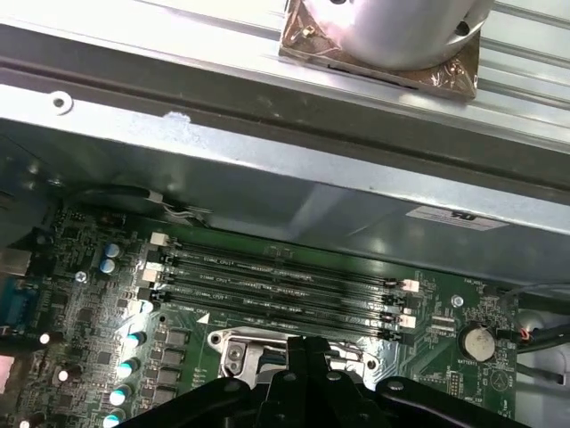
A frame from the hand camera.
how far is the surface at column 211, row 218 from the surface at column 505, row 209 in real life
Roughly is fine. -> ~0.15 meters
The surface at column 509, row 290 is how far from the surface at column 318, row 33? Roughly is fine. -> ~0.23 meters
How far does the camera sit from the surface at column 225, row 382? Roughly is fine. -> ~0.10 meters
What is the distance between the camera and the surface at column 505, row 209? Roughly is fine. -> ~0.08 meters
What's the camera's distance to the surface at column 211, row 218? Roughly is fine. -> ~0.20 meters
